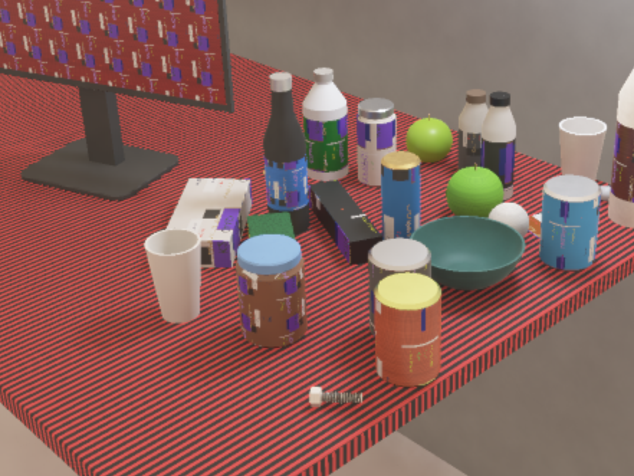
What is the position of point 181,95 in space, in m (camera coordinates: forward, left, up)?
(1.562, 0.203, 0.214)

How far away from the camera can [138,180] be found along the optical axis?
165.9cm

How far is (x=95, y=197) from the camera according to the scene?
64.30 inches

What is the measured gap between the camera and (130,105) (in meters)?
1.975

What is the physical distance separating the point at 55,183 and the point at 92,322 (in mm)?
417

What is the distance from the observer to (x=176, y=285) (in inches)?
50.31

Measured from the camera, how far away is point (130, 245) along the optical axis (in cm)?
149.4

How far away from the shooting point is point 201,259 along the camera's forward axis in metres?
1.422

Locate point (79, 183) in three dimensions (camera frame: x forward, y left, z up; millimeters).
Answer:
(1658, 377, 87)

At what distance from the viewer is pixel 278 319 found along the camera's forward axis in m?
1.229

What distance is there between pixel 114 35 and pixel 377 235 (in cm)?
51.8

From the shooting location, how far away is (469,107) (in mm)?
1582

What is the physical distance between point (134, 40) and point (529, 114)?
72.3cm

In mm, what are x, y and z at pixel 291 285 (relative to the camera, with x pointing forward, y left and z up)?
(1216, 30, -55)

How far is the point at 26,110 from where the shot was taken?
77.83 inches
